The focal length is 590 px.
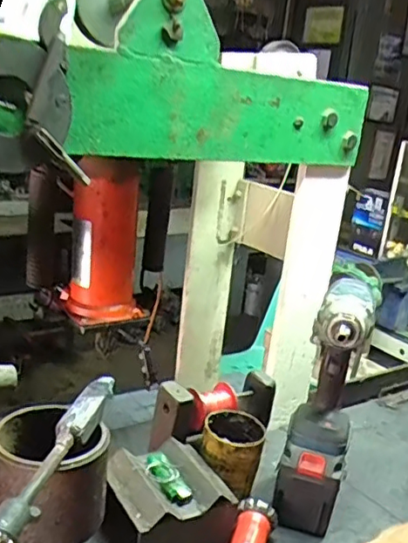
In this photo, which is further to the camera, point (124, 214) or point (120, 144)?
point (124, 214)

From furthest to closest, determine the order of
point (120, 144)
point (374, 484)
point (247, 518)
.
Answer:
point (374, 484)
point (120, 144)
point (247, 518)

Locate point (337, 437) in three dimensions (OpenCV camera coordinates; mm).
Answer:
(161, 199, 693)

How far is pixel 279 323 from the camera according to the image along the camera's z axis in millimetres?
1120

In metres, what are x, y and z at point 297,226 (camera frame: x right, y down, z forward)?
(0.166, -0.080, 1.047)

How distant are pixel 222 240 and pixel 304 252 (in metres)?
0.269

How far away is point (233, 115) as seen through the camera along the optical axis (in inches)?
32.85

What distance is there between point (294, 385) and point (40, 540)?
76.8cm

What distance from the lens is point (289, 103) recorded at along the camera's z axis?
0.887 metres

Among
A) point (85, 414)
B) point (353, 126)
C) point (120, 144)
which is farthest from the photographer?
point (353, 126)

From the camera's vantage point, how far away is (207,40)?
768mm

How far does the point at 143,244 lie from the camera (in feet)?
3.437

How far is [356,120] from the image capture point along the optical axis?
98.0cm

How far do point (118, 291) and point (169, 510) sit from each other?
43.2 centimetres

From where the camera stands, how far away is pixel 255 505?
0.674 metres

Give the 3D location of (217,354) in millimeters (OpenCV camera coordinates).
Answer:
(32, 198, 1396)

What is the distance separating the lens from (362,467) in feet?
2.843

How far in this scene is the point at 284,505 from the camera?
0.706 m

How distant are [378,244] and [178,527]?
181.8 centimetres

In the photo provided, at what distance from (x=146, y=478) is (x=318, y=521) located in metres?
0.232

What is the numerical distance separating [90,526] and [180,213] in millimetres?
860

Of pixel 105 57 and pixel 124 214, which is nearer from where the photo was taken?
pixel 105 57

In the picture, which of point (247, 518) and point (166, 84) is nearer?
point (247, 518)
